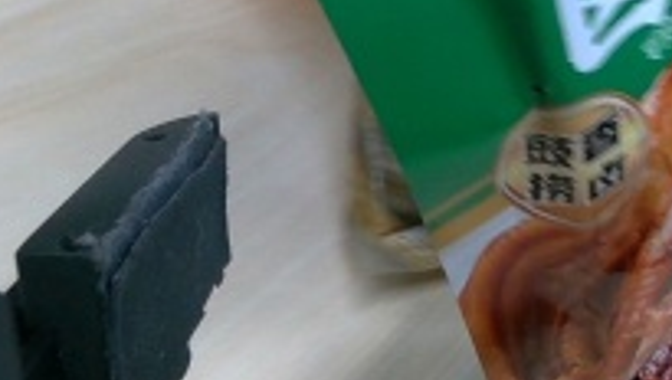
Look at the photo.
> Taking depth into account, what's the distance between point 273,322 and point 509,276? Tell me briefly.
Best guess: 6.3 cm.
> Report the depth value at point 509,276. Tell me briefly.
Around 12.0 cm.
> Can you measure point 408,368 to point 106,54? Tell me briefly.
approx 11.4 cm
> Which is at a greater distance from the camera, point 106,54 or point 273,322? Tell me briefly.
Point 106,54, I'd say.
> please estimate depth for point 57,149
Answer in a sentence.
The depth is 17.8 cm.
